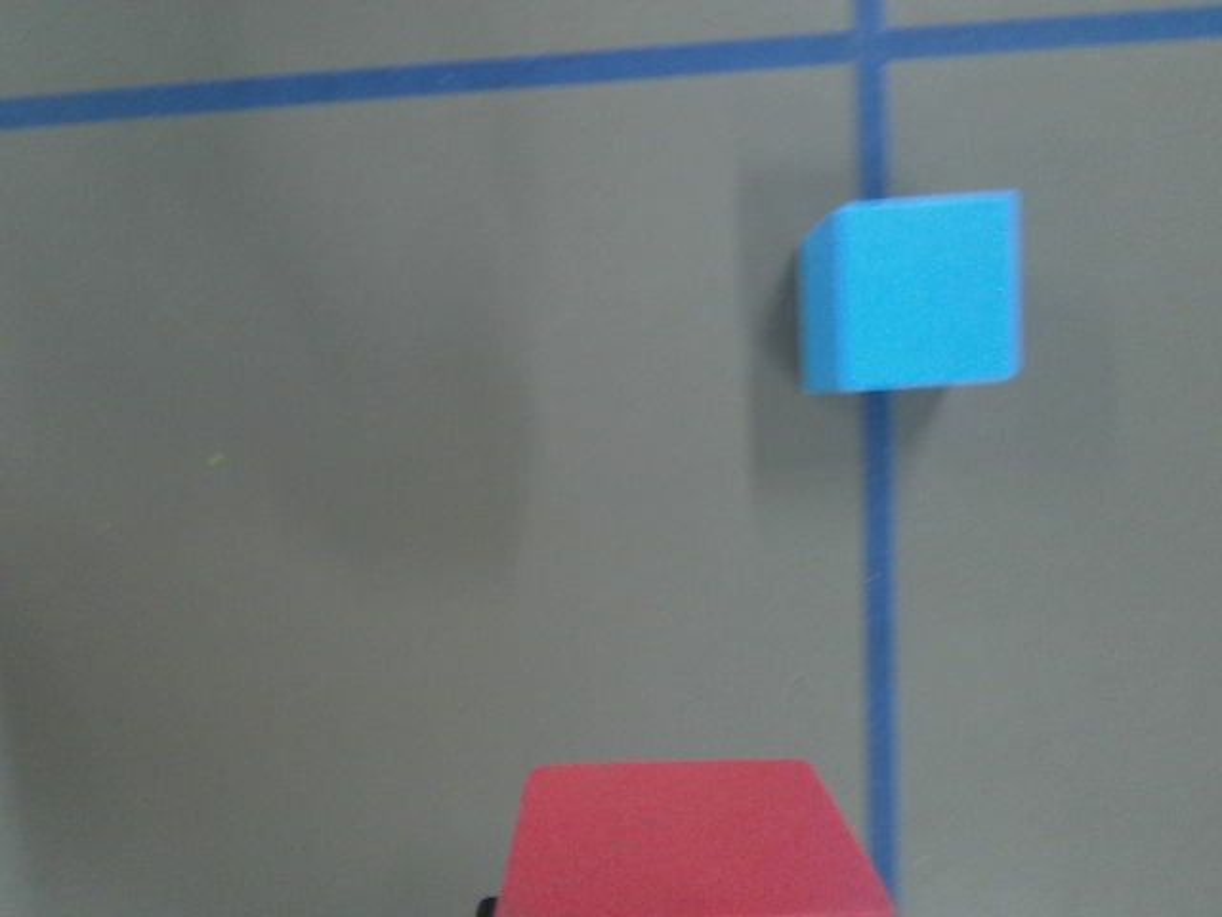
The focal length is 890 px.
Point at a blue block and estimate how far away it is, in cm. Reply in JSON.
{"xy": [909, 281], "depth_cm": 24.1}
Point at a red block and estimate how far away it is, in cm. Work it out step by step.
Pixel: (694, 839)
Endpoints: (514, 838), (852, 838)
Apparent span = 852 - 514 = 338 px
Actual span: about 5.1 cm
Depth = focal length * actual span / apparent span = 890 * 5.1 / 338 = 13.4 cm
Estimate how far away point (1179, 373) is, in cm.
29.2
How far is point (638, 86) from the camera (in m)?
0.288
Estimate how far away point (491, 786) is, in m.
0.307
